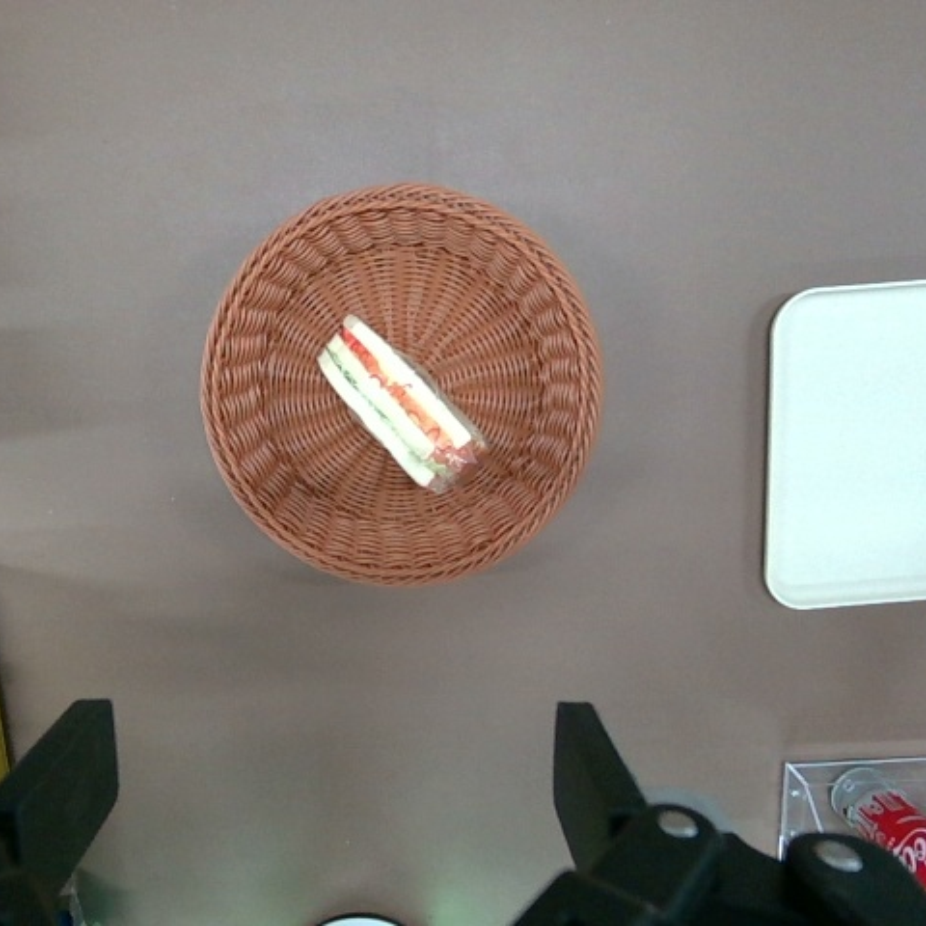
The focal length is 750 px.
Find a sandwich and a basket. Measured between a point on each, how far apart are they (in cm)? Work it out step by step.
Sandwich: pixel (402, 402), depth ~ 50.7 cm
Basket: pixel (276, 463), depth ~ 59.8 cm
Offset across the image ~ 10.7 cm
Depth offset = 59.8 - 50.7 = 9.1 cm
Total distance = sqrt(offset across the image**2 + depth offset**2) = sqrt(10.7**2 + 9.1**2) = 14.0 cm
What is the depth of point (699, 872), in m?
0.09
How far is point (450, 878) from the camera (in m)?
0.70
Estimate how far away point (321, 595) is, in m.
0.64
